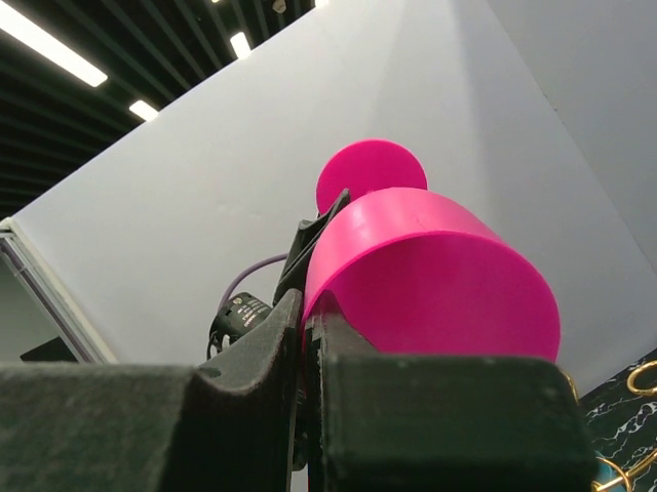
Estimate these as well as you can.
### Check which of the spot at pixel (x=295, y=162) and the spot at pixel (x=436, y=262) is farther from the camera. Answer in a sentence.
Looking at the spot at pixel (x=295, y=162) and the spot at pixel (x=436, y=262), the one further back is the spot at pixel (x=295, y=162).

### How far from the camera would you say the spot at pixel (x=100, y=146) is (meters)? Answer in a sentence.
From the viewpoint of this photo, the spot at pixel (x=100, y=146) is 3.023m away.

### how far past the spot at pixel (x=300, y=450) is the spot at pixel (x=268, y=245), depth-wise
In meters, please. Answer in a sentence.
The depth of the spot at pixel (x=268, y=245) minus the depth of the spot at pixel (x=300, y=450) comes out to 0.489m.

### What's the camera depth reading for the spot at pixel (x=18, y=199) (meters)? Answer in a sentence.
Along the camera's viewing axis, the spot at pixel (x=18, y=199) is 2.907m out.

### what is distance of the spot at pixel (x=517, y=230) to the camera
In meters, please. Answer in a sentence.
The spot at pixel (x=517, y=230) lies at roughly 0.807m from the camera.

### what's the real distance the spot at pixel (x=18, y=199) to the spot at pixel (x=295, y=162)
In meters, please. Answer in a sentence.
The distance separating the spot at pixel (x=18, y=199) and the spot at pixel (x=295, y=162) is roughly 3.044m.

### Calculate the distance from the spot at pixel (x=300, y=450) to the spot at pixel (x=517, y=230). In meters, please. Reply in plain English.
Straight-line distance, the spot at pixel (x=300, y=450) to the spot at pixel (x=517, y=230): 0.659m.

